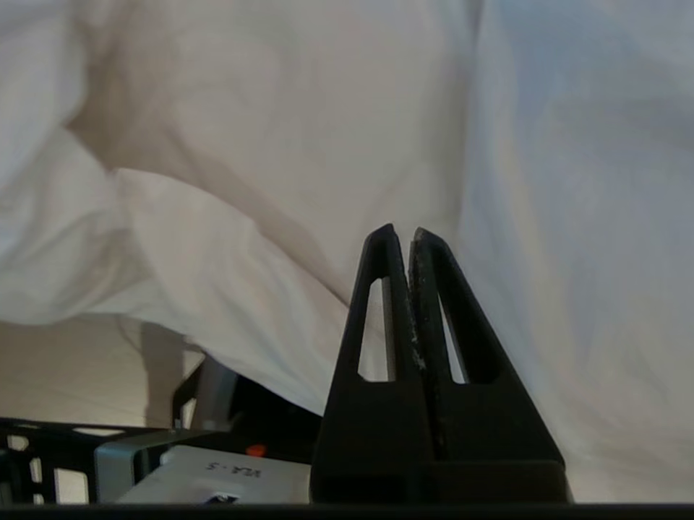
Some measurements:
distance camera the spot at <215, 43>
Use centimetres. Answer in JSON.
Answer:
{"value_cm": 31.9}
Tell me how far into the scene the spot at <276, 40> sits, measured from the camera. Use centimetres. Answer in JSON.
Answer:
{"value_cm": 30.7}
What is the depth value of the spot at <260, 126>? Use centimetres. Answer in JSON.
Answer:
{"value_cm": 33.6}
